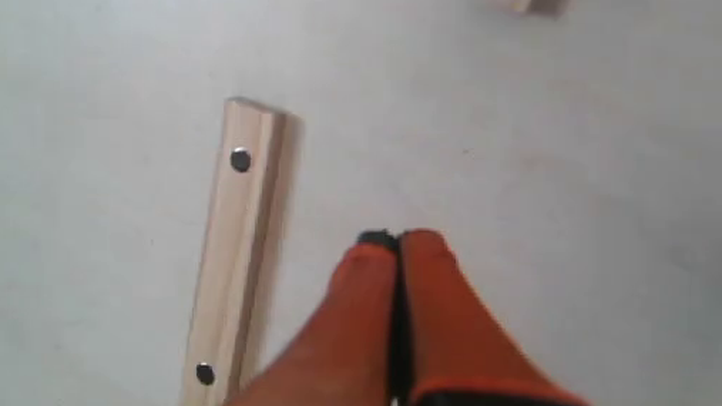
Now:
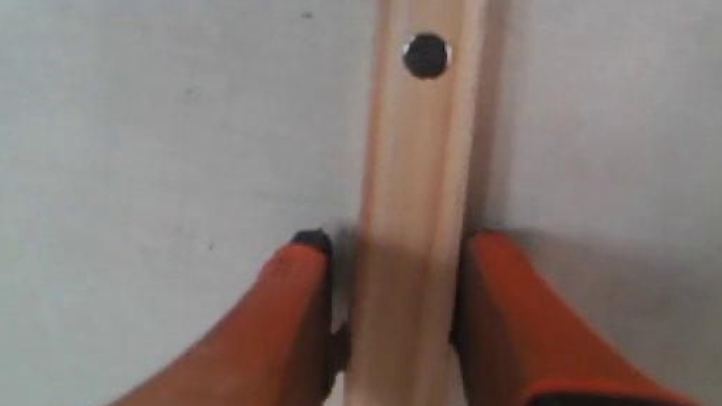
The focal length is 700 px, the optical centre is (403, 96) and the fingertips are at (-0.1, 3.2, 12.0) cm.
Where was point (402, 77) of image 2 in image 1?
[228, 170]
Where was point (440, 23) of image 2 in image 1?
[245, 144]
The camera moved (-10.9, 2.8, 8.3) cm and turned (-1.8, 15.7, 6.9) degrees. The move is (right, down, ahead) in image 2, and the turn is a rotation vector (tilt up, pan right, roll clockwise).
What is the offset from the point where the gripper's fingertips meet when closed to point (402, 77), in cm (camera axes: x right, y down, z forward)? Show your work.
In image 1: (228, 170)
Lens distortion: small
Corrected for the turn = (228, 170) rotated by (1.8, -15.7, -6.9) degrees = (15, 190)
Shift in x = 15 - 402 = -387 px
Pixels from centre = 15 - 403 = -388 px
Depth = (focal length * move right - pixels from centre * move ahead) / shift = (700 * (-10.9) - (-388) * 8.3) / (-387) = (-7630 - (-3220.4)) / (-387) = -4409.6 / (-387) = 11.4 cm
Right of the camera = (x - centre x) * depth / focal length = (402 - 403) * 11.4 / 700 = 0.0 cm
Down from the camera = (y - centre y) * depth / focal length = (77 - 96) * 11.4 / 700 = -0.3 cm
Offset = (right, down, depth) - fingertips = (0.0, -0.3, 11.4) - (-0.1, 3.2, 12.0) = (0.1, -3.5, -0.6) cm
Between the fingers? no
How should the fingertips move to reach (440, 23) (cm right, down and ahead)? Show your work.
In image 1: (245, 144)
Lens distortion: small
Corrected for the turn = (245, 144) rotated by (1.8, -15.7, -6.9) degrees = (32, 159)
Shift in x = 32 - 440 = -408 px
Pixels from centre = 32 - 403 = -371 px
Depth = (focal length * move right - pixels from centre * move ahead) / shift = (700 * (-10.9) - (-371) * 8.3) / (-408) = (-7630 - (-3079.3)) / (-408) = -4550.7 / (-408) = 11.2 cm
Right of the camera = (x - centre x) * depth / focal length = (440 - 403) * 11.2 / 700 = 0.6 cm
Down from the camera = (y - centre y) * depth / focal length = (23 - 96) * 11.2 / 700 = -1.2 cm
Offset = (right, down, depth) - fingertips = (0.6, -1.2, 11.2) - (-0.1, 3.2, 12.0) = (0.7, -4.4, -0.8) cm
Between the fingers? no
